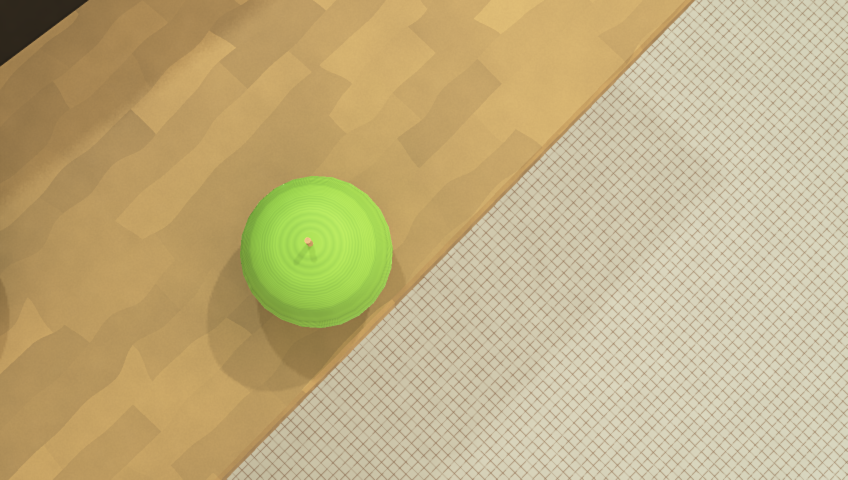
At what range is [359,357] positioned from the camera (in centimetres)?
138.8

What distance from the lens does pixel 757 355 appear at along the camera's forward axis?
1.392 meters

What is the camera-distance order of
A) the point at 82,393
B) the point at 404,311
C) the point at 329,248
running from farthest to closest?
the point at 404,311 → the point at 82,393 → the point at 329,248

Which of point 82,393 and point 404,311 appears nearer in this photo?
point 82,393

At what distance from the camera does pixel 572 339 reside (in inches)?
54.84

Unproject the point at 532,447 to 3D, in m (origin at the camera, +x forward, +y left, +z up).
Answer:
(1.376, -0.140, -0.268)

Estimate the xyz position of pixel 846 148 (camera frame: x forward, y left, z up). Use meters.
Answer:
(1.427, -0.566, 0.123)

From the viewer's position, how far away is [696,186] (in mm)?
1419

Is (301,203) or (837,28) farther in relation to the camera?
(837,28)

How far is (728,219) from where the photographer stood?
1.414 meters

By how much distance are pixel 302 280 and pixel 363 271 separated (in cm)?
2.5

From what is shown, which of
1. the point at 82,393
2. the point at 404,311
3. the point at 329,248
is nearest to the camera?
the point at 329,248

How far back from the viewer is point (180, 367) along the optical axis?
483 mm

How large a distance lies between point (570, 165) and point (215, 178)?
97.5cm

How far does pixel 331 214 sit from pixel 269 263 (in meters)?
0.032

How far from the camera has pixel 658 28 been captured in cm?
50.4

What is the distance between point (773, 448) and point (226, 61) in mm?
1091

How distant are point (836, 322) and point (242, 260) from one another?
3.733 ft

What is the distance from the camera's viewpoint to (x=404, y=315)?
1.395 m

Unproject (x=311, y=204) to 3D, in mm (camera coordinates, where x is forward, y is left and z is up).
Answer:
(435, 46, 14)

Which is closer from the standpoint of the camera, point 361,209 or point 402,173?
point 361,209

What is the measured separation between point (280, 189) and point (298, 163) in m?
0.050

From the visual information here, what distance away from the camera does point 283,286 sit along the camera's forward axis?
43.3cm
